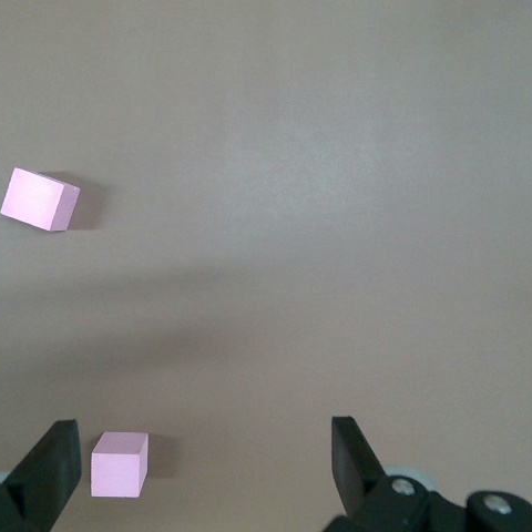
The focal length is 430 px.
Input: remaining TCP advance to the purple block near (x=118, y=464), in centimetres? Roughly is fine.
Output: 36 centimetres.
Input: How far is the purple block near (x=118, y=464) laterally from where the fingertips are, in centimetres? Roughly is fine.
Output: 14 centimetres left.
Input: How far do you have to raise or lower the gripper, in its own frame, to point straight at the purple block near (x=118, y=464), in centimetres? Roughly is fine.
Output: 24 centimetres down.
